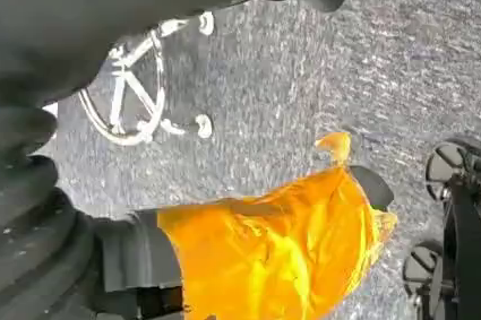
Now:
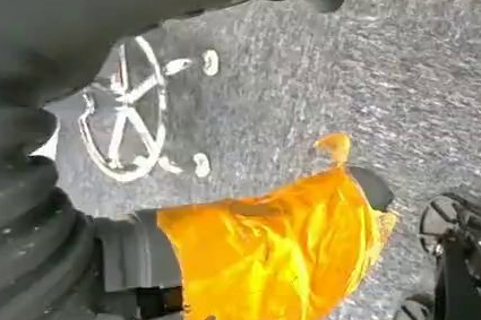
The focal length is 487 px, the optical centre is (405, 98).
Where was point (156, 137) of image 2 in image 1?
[156, 100]
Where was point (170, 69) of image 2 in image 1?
[165, 30]
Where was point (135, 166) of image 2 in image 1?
[137, 131]
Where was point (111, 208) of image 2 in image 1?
[117, 176]
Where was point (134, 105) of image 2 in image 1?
[131, 69]
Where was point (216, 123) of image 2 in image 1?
[216, 84]
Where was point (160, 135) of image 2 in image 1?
[160, 98]
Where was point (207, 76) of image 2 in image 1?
[203, 36]
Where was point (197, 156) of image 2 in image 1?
[199, 118]
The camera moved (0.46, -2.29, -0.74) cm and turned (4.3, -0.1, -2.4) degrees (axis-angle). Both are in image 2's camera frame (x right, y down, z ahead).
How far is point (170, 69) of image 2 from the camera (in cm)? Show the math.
Same point in image 1: (165, 30)
Lens distortion: small
Without the rotation = (165, 30) rotated by (-4.3, 0.1, 2.4) degrees = (170, 57)
Disparity in y = 57 - 69 = -12 px
Pixels from centre = 57 - 98 = -41 px
Depth = (focal length * move down - pixels from centre * move ahead) / disparity = (487 * (-2.29) - (-41) * (-0.74)) / (-12) = (-1115.23 - 30.34) / (-12) = -1145.57 / (-12) = 95.5 cm
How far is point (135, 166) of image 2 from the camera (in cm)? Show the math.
Same point in image 1: (137, 131)
Lens distortion: small
Without the rotation = (137, 131) rotated by (-4.3, 0.1, 2.4) degrees = (134, 157)
Disparity in y = 157 - 166 = -9 px, too small to triangulate
Depth ≈ 99.7 cm
